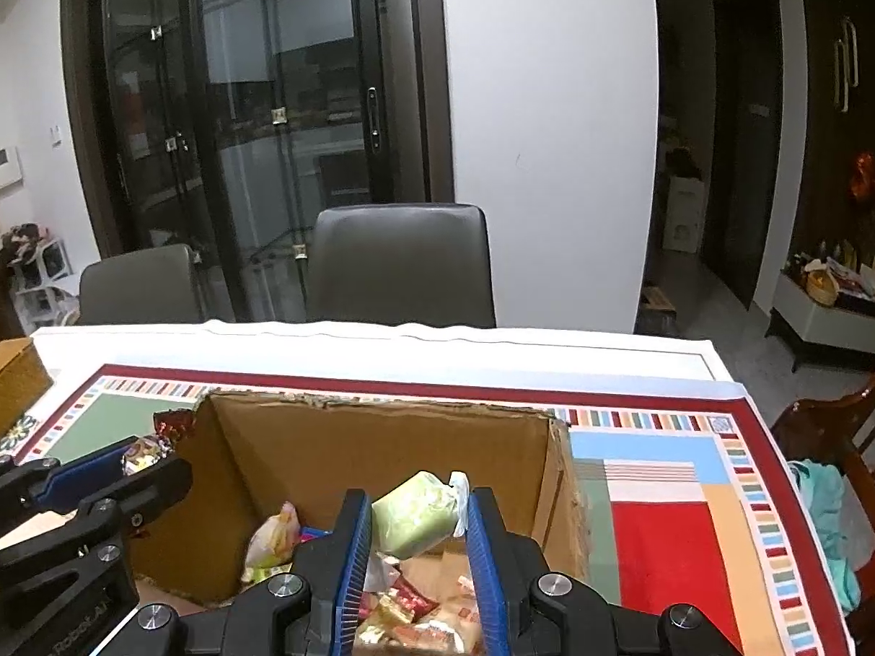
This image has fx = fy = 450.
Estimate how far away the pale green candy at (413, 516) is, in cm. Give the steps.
Actual size ~ 2.0 cm
Endpoints: (395, 489), (433, 547)
Apparent size = sqrt((433 - 395)**2 + (547 - 489)**2) = 69 px
Distance from the camera = focal length * actual size / apparent size = 450 * 2.0 / 69 = 13.0 cm
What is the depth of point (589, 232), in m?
1.20
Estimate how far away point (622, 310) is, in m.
1.33
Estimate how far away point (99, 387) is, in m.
0.58
